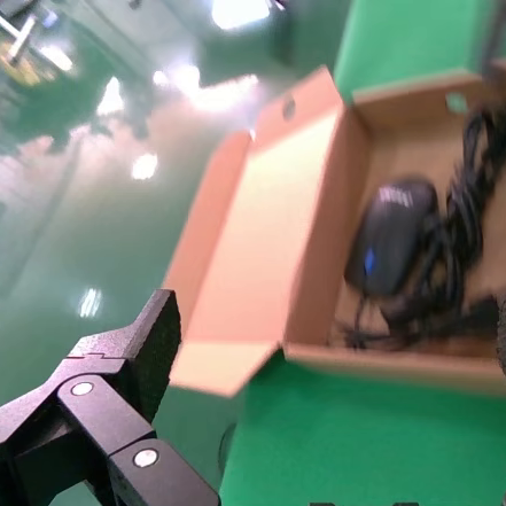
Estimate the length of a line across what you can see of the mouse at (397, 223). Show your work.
Actual size ≈ 10.7 cm
Edge pixels: (359, 289), (424, 178)
Size in pixels = √((424 − 359)² + (289 − 178)²) = 129 px
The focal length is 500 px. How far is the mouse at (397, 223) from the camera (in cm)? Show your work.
Depth = focal length × actual size / size in pixels = 500 × 10.7 / 129 = 41.5 cm
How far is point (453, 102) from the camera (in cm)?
42.7
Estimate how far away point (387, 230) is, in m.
0.41
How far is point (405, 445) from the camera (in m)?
0.35
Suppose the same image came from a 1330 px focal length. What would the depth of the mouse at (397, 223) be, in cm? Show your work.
Depth = focal length × actual size / size in pixels = 1330 × 10.7 / 129 = 110.3 cm
